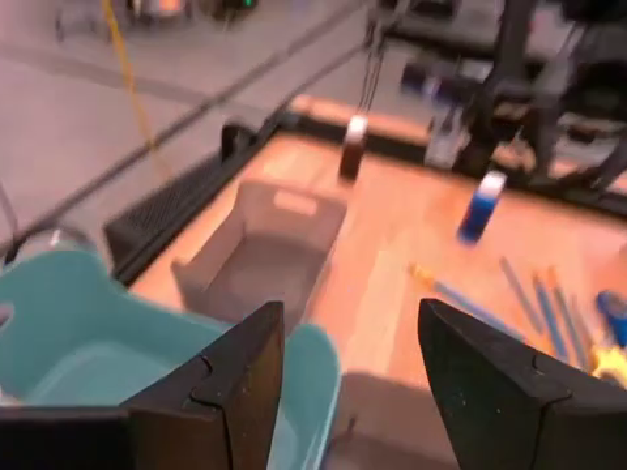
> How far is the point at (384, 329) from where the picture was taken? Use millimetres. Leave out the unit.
475
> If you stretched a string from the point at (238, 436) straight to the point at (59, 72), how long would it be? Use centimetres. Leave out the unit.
381.9
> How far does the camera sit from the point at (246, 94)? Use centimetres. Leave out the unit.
313.8
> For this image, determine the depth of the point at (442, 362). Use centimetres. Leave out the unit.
9.0
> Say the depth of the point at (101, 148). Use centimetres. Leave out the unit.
241.8
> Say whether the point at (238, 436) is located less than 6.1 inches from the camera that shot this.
Yes.
